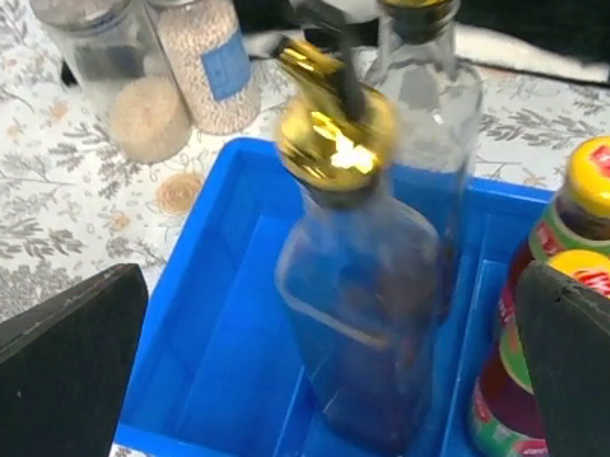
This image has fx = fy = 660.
Q: Roughly how far is point x=542, y=410 from the blue tray at x=220, y=388 in the actual scene? Answer in a sentence.
A: A straight line from point x=542, y=410 to the blue tray at x=220, y=388 would be 31.8 cm long.
Q: How much extra depth does point x=530, y=132 have over the blue tray at x=220, y=388? Answer in a sentence.
A: The camera's distance to point x=530, y=132 is greater than its distance to the blue tray at x=220, y=388 by 7.8 cm.
Q: With point x=603, y=388 as zero, what's the depth of point x=527, y=245? Answer in a sentence.
A: The depth of point x=527, y=245 exceeds that of point x=603, y=388 by 21.0 cm.
Q: Compute the depth of point x=277, y=327 in camera coordinates. Answer in a sentence.
A: Relative to the camera, point x=277, y=327 sits at a depth of 44.3 cm.
Q: Who is nearer to the camera, point x=24, y=424 or point x=542, y=410? Answer in a sentence.
A: From the camera's viewpoint, the closer of point x=24, y=424 and point x=542, y=410 is point x=24, y=424.
